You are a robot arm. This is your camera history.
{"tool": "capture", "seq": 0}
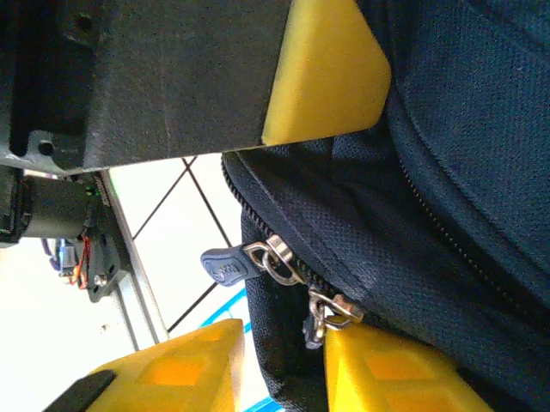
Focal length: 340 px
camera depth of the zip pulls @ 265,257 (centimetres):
8.6
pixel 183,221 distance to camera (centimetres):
28.7
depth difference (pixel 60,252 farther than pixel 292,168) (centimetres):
30.8
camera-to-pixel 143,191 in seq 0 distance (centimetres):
32.9
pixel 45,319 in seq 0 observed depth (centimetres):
43.2
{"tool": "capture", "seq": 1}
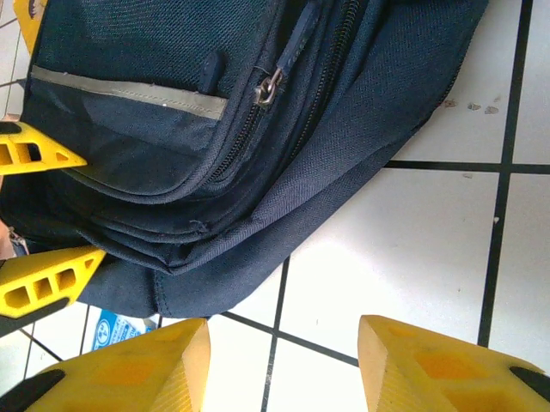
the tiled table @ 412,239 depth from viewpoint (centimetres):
16.2
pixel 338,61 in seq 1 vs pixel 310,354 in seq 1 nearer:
pixel 338,61 in seq 1
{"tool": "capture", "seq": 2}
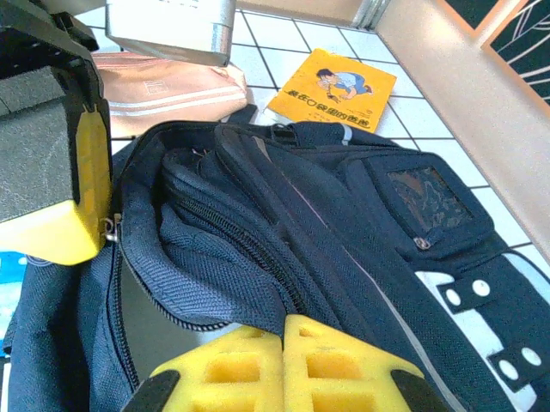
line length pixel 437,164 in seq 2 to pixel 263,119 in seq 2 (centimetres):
22.0
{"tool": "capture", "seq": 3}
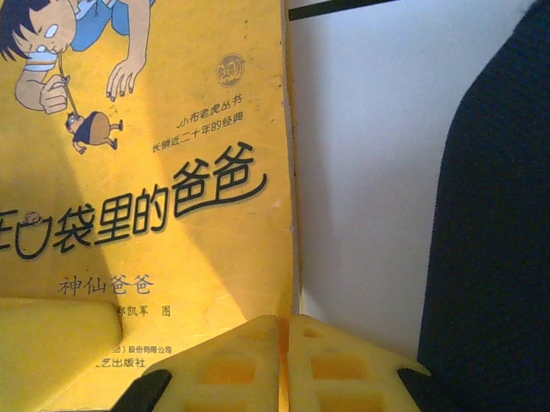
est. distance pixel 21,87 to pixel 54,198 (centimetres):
4.7
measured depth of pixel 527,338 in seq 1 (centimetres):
13.4
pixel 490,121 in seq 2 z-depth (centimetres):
54.8
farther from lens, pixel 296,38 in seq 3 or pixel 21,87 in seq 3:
pixel 21,87 in seq 3
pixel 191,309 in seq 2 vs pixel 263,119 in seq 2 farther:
pixel 263,119 in seq 2
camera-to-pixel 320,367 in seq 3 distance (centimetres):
7.0
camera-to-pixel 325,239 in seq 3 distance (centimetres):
9.7
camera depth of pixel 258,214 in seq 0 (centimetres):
8.6
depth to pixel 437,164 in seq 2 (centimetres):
40.0
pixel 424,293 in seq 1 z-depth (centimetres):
15.6
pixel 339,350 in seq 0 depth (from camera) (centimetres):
7.1
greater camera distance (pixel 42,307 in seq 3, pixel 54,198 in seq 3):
pixel 54,198 in seq 3
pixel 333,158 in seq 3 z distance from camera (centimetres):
9.6
